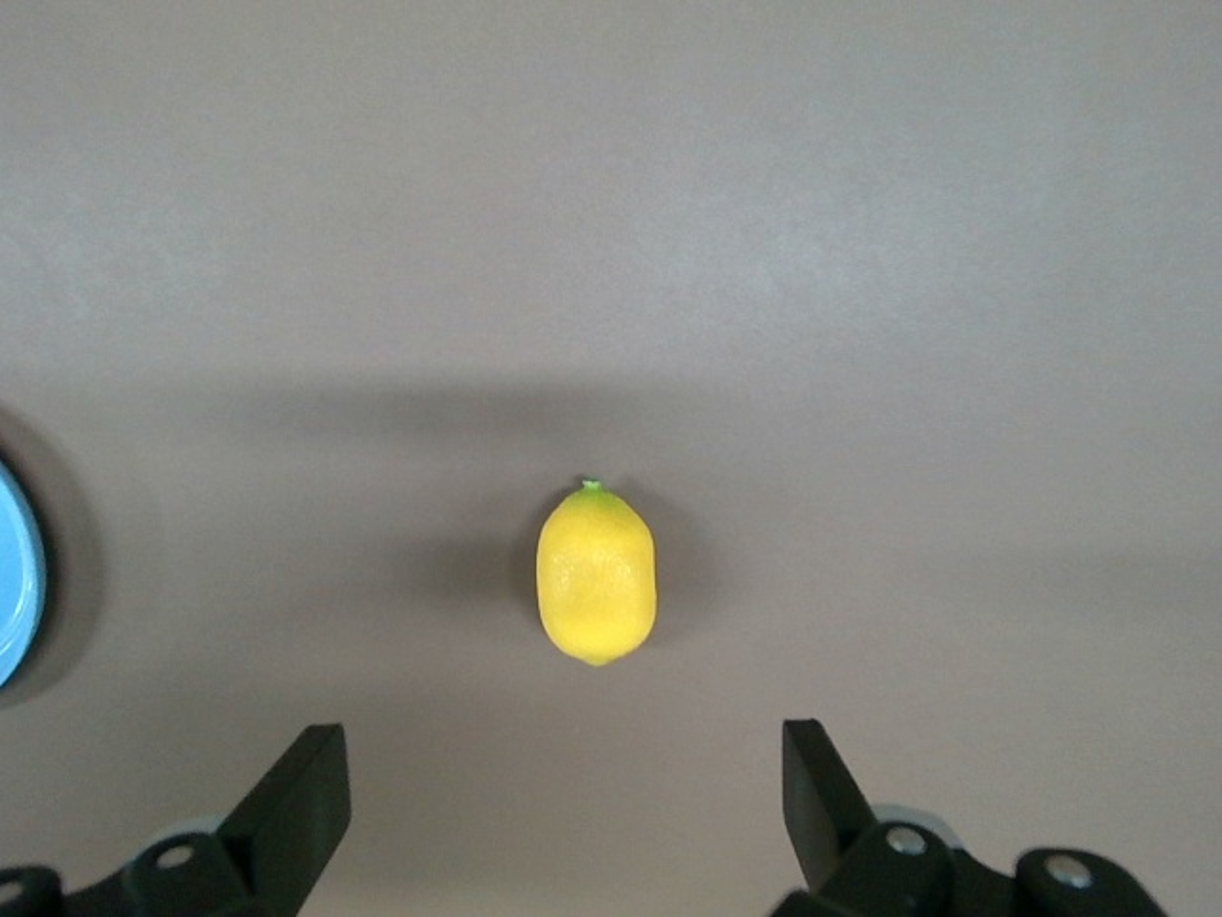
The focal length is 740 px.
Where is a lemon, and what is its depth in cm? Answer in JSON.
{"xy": [596, 545], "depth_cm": 34.5}
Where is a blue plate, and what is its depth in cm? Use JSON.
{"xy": [23, 562], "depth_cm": 39.9}
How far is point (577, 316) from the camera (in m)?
0.380
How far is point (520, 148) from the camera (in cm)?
36.6
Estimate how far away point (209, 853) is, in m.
0.103
